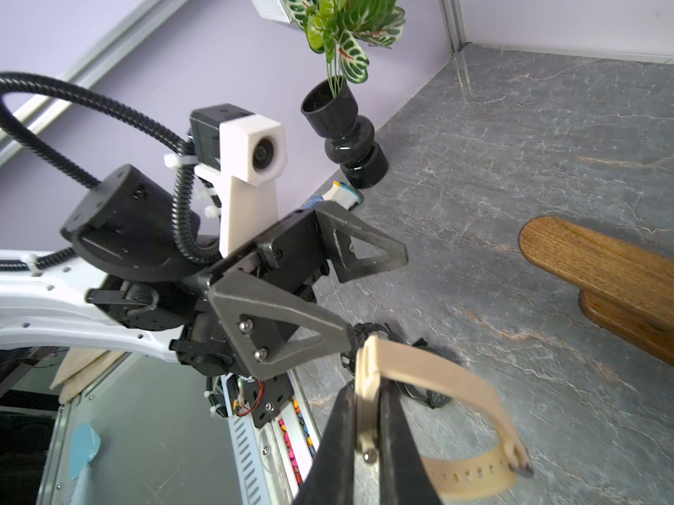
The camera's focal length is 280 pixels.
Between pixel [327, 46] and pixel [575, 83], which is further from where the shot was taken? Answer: Pixel [575, 83] is further.
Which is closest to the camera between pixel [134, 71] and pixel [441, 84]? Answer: Should be pixel [134, 71].
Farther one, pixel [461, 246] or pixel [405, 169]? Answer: Pixel [405, 169] is more distant.
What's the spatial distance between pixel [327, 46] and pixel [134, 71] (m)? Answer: Best guess: 0.368 meters.
